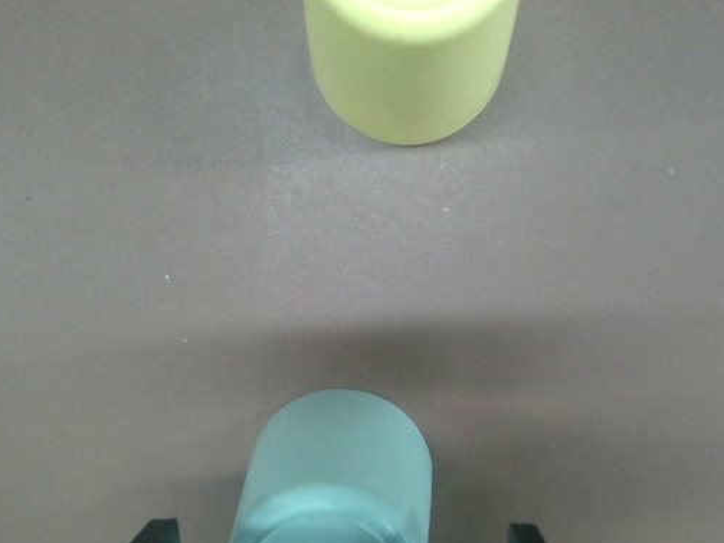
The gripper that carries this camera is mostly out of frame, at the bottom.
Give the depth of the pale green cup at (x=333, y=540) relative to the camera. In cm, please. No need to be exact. 15
